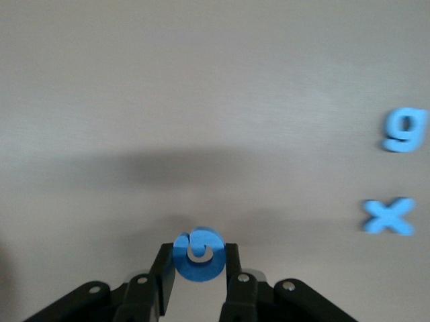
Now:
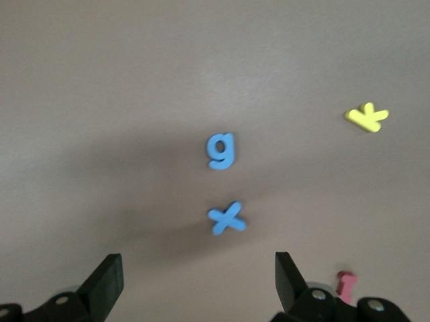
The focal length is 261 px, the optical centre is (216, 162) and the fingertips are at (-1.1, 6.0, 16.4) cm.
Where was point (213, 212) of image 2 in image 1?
[375, 204]
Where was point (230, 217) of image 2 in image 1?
[395, 215]
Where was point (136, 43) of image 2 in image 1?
out of view
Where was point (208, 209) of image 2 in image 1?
[369, 199]
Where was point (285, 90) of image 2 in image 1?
out of view
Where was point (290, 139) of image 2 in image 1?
out of view
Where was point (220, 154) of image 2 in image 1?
[405, 133]
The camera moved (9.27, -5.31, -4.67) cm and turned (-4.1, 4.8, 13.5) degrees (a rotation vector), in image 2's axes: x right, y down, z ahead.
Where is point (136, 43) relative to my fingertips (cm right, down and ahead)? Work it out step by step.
Match in image 1: out of view, so can't triangulate
Depth by eye: about 22.4 cm
Right of the camera = (x - centre x) * depth / focal length = (136 - 216) * 22.4 / 261 = -6.9 cm
Down from the camera = (y - centre y) * depth / focal length = (43 - 162) * 22.4 / 261 = -10.2 cm
Offset = (right, down, depth) - fingertips = (-6.9, -10.2, 22.4) - (-1.1, 6.0, 16.4) = (-5.8, -16.2, 6.0) cm
Would closing now pinch that exact spot? no
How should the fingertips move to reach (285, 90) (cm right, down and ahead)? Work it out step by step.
Match in image 1: out of view, so can't triangulate
Depth by eye: about 23.6 cm
Right of the camera = (x - centre x) * depth / focal length = (285 - 216) * 23.6 / 261 = 6.2 cm
Down from the camera = (y - centre y) * depth / focal length = (90 - 162) * 23.6 / 261 = -6.5 cm
Offset = (right, down, depth) - fingertips = (6.2, -6.5, 23.6) - (-1.1, 6.0, 16.4) = (7.3, -12.5, 7.2) cm
Would closing now pinch that exact spot? no
